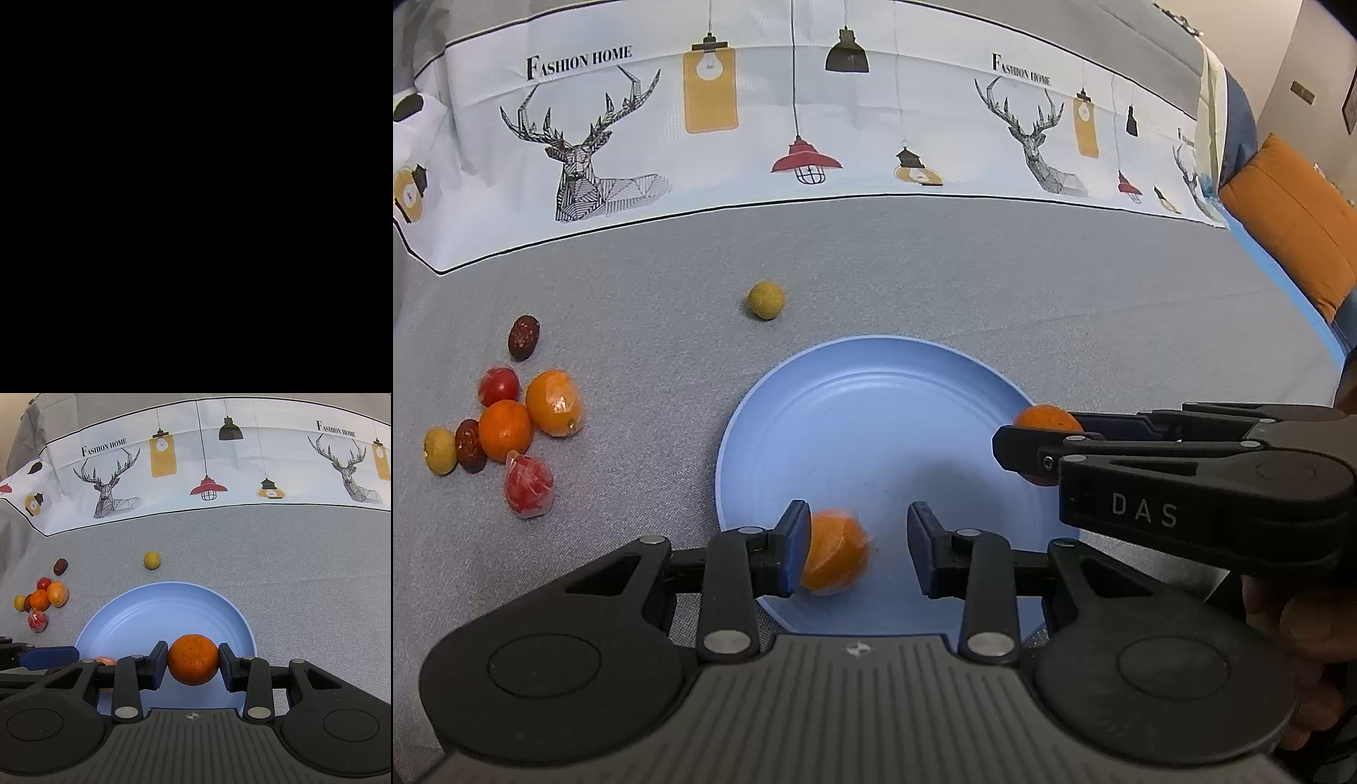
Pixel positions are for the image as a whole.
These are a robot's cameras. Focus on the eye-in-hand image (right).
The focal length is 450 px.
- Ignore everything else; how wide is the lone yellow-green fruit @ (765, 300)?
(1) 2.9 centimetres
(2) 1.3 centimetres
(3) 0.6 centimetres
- 1
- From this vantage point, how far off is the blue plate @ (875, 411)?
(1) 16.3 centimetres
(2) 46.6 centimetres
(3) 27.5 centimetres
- 3
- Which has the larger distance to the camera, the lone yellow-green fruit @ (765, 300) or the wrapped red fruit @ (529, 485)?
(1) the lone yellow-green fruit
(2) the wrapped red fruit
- 1
